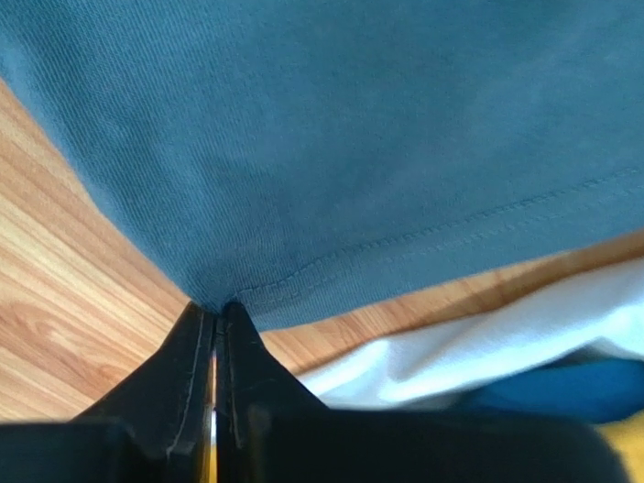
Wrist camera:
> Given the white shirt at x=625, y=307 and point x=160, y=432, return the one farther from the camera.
The white shirt at x=625, y=307 sits farther back.
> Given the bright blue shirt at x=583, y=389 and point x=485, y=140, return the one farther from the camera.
The bright blue shirt at x=583, y=389 sits farther back.
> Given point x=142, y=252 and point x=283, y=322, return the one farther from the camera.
Point x=283, y=322 sits farther back.
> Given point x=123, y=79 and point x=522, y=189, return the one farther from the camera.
Point x=522, y=189 sits farther back.
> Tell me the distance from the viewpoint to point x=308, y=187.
That's 13.1 cm.
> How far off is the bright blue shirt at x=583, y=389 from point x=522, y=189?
Just about 5.6 cm.
